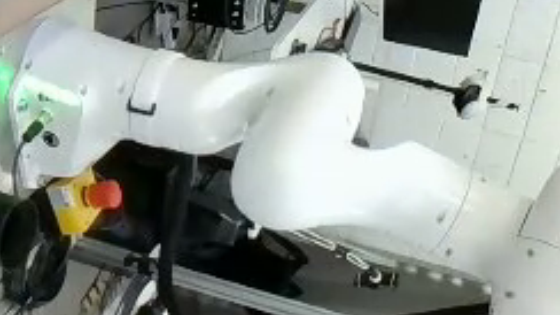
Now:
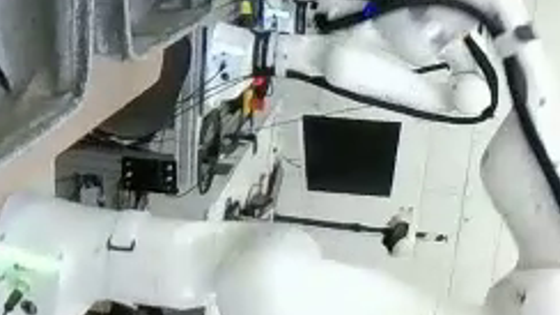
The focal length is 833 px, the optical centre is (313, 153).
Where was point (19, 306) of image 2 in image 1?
[40, 138]
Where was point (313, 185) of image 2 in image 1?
[389, 35]
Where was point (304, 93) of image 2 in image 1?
out of view
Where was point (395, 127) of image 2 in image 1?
out of view
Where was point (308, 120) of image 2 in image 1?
out of view
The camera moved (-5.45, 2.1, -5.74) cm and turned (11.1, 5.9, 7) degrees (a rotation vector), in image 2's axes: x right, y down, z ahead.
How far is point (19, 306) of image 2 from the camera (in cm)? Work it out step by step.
Same point in image 1: (40, 138)
Lens distortion: too large to triangulate
Depth by eye ≈ 97.2 cm
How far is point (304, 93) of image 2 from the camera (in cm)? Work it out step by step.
Same point in image 1: out of view, so can't triangulate
Depth by eye ≈ 287.5 cm
